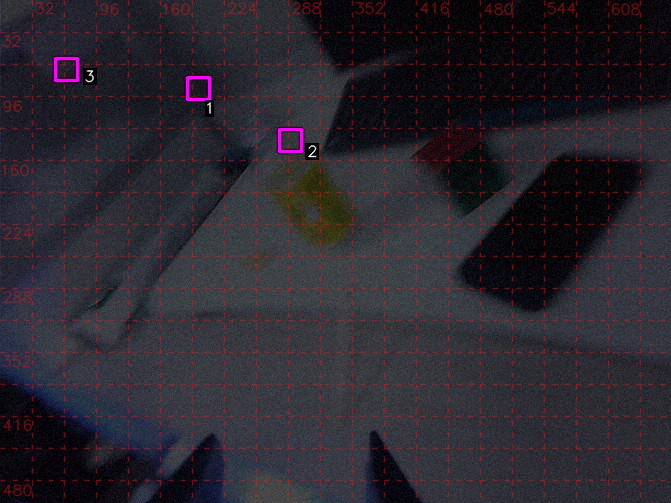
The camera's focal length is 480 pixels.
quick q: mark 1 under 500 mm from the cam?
No.

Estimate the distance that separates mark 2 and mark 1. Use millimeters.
Roughly 671 mm.

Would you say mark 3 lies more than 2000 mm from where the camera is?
No.

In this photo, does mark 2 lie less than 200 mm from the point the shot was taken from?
No.

